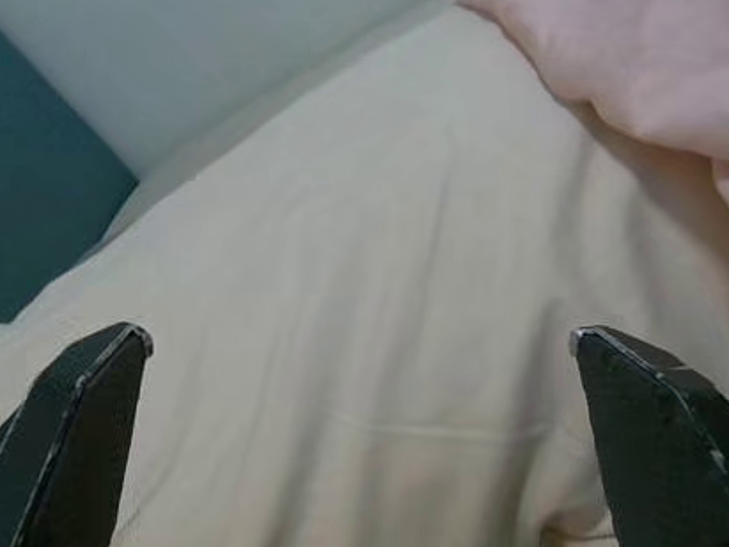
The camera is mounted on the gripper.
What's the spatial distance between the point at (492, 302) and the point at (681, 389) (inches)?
~7.3 inches.
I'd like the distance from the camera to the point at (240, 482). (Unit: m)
~0.272 metres.
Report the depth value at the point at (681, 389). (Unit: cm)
~9.0 centimetres.
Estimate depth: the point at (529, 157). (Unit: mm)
~307 millimetres.
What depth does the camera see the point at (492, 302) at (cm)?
~27.6 centimetres.
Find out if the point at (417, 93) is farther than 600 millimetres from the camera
No.
